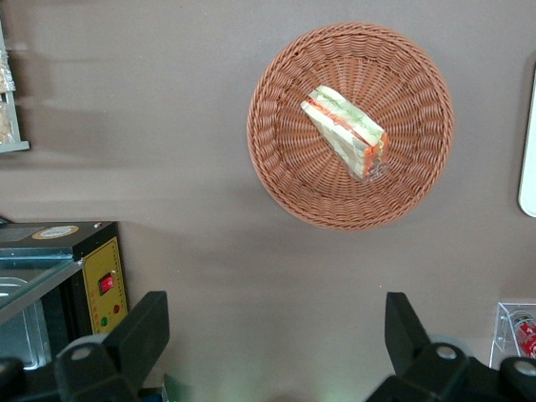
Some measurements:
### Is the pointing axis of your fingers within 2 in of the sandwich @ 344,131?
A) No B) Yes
A

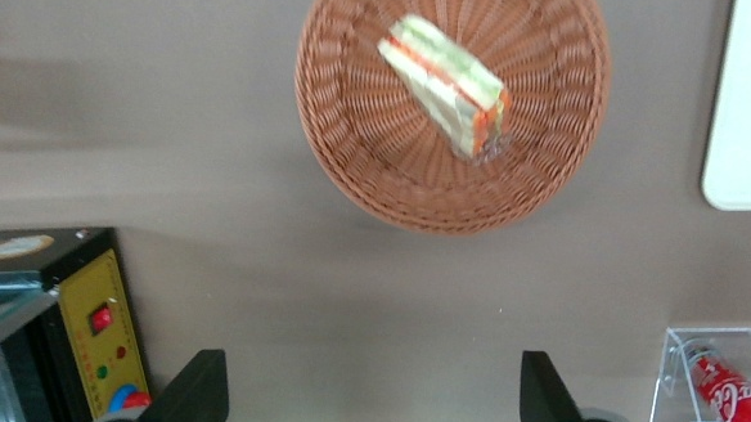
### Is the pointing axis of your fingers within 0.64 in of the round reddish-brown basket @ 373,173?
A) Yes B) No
B

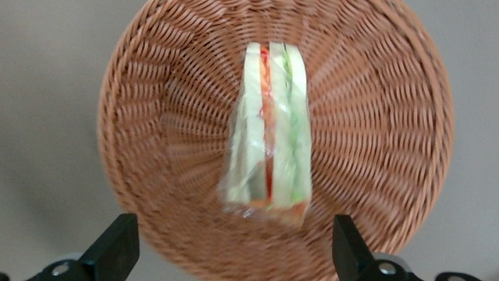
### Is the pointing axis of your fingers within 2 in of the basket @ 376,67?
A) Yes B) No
B

